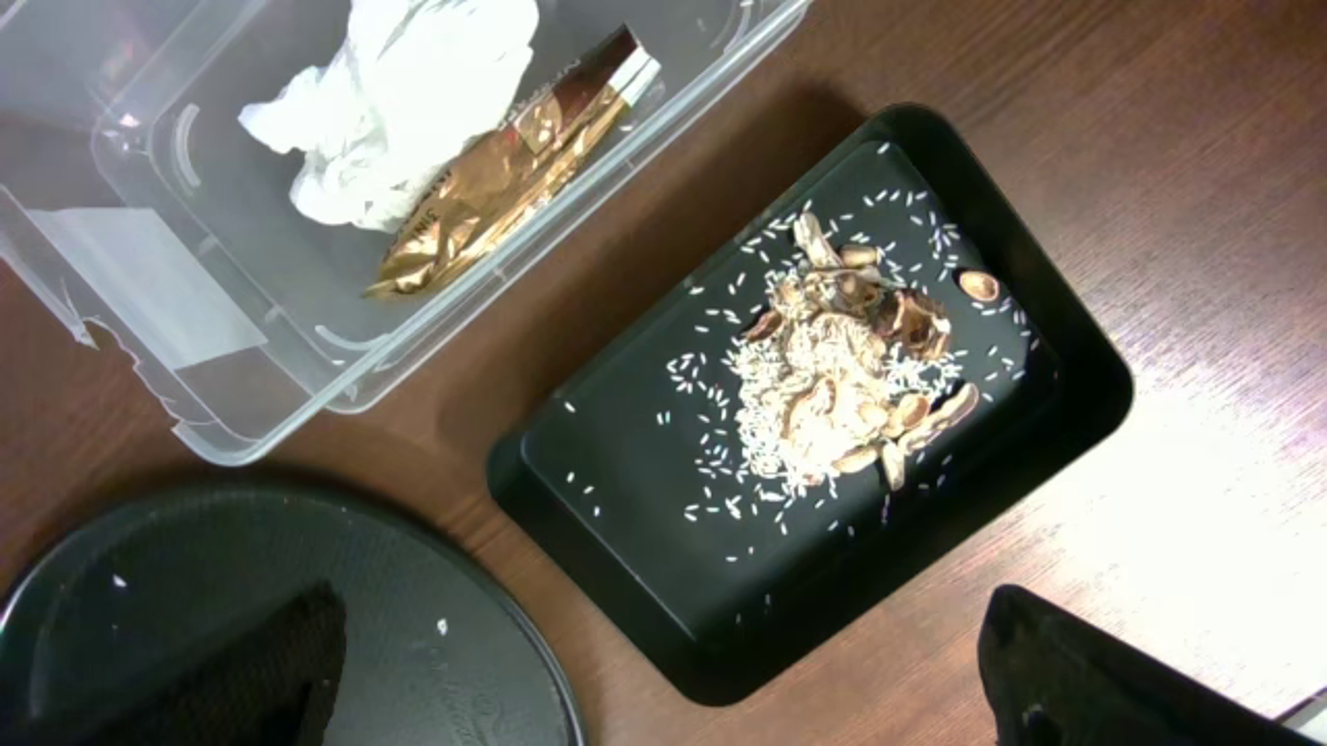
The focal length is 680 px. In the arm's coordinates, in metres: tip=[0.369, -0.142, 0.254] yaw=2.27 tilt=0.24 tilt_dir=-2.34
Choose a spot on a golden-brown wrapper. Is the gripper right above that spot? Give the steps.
Golden-brown wrapper: pixel (509, 177)
Spot straight below the gripper: (673, 345)
Gap right in the image ≈ -0.075 m
Gap up in the image ≈ 0.083 m
Image right, in the arm's axes = (cos(yaw), sin(yaw)) = (cos(2.27), sin(2.27)) = (-0.644, 0.765)
Image up, in the arm's axes = (-sin(yaw), cos(yaw)) = (-0.765, -0.644)
Move = gap right × image right + gap up × image up = -0.075 × (-0.644, 0.765) + 0.083 × (-0.765, -0.644) = (-0.015, -0.111) m
New position = tip + move = (0.369, -0.142) + (-0.015, -0.111) = (0.354, -0.253) m
Distance to move = √((-0.015)² + (-0.111)²) = 0.112 m
Lined up (within 0.02 m)? 0.112 ≥ 0.02, so no
